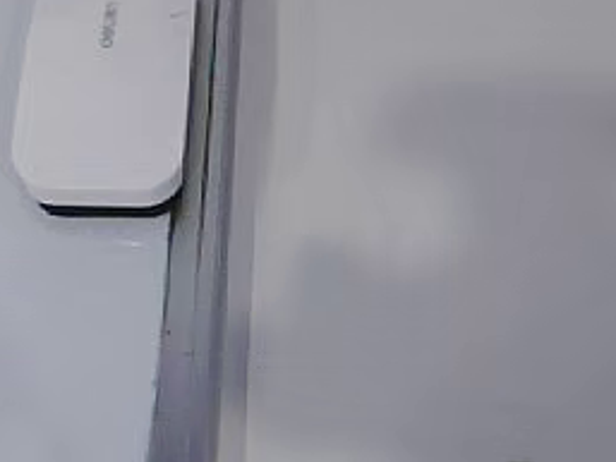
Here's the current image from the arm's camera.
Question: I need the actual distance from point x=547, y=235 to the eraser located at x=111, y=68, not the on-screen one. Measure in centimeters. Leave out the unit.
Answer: 16.8

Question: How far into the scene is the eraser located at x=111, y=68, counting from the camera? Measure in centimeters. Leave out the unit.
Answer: 42.0

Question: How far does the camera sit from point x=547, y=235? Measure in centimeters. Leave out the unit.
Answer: 43.7

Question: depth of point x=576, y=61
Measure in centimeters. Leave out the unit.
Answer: 48.0

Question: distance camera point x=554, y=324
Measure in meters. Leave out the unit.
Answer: 0.417

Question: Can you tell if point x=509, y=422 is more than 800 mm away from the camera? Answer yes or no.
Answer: no

